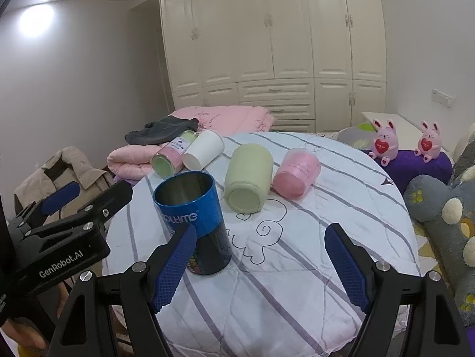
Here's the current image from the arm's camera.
### In a top-to-bottom list of what's in the photo, would the blue cup located at (x=201, y=206) be placed after the white cup located at (x=209, y=144)?
Options: yes | no
yes

### Which way does the blue cup located at (x=201, y=206) slide in the picture if it's pulled away from the pink cup located at (x=300, y=166), left or right?
Options: left | right
left

### If someone behind the camera can't find the white cup located at (x=209, y=144), should I say check to the left or right of the pink cup located at (x=300, y=166)?
Options: left | right
left

